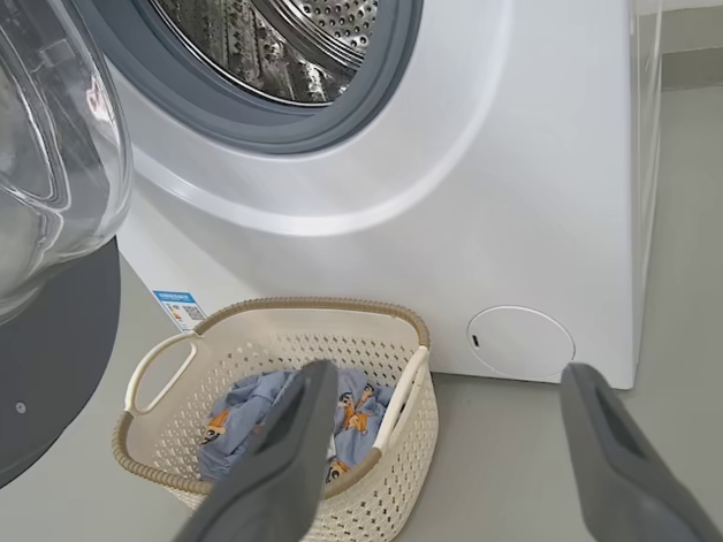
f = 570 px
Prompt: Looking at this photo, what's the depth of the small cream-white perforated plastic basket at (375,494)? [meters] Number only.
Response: 0.455

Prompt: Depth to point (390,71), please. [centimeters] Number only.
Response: 43.3

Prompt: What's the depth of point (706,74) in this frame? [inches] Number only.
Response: 37.5

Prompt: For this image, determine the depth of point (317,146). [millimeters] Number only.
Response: 513

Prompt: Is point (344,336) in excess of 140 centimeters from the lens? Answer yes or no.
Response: No

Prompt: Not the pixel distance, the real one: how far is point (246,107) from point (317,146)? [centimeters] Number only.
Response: 8.4

